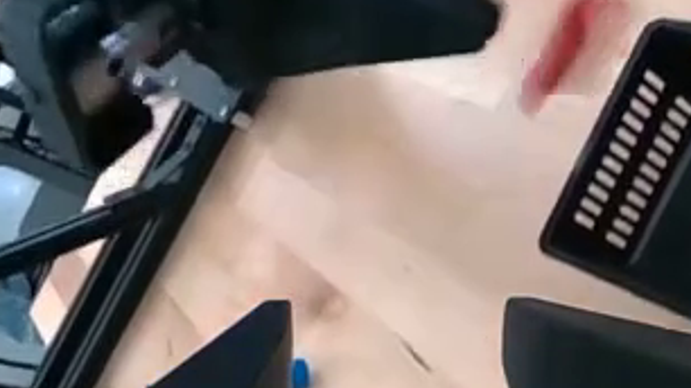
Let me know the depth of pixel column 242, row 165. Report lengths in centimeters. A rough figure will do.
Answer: 60 centimeters
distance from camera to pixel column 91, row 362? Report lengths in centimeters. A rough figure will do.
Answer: 63 centimeters
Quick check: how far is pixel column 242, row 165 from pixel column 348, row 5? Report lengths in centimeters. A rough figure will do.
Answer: 39 centimeters
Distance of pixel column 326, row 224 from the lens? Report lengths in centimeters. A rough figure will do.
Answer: 50 centimeters
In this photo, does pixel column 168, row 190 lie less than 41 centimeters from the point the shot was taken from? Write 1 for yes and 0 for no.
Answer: 0
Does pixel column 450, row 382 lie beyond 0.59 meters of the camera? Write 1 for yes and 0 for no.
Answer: 0
